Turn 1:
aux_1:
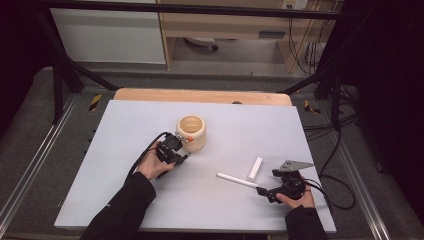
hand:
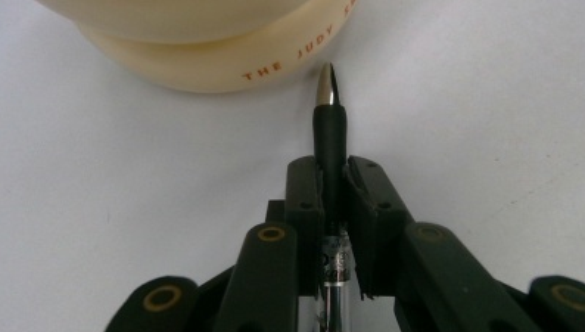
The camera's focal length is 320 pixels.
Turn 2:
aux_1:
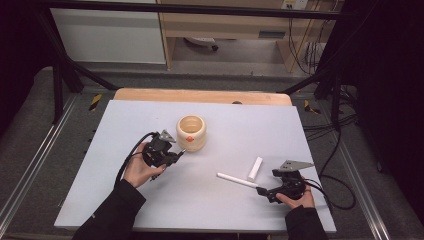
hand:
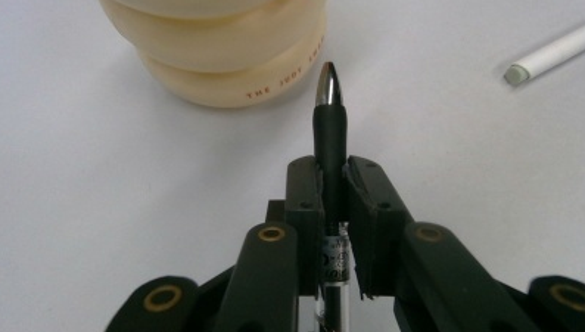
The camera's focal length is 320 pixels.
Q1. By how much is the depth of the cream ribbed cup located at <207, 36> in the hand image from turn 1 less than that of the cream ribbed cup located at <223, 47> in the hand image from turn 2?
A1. 51 mm

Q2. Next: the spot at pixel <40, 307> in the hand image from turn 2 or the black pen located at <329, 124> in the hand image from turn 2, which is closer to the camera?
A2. the black pen located at <329, 124> in the hand image from turn 2

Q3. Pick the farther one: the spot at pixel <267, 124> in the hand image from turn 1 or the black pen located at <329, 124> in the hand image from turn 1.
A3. the spot at pixel <267, 124> in the hand image from turn 1

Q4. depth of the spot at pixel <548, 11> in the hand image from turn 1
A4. 120 mm

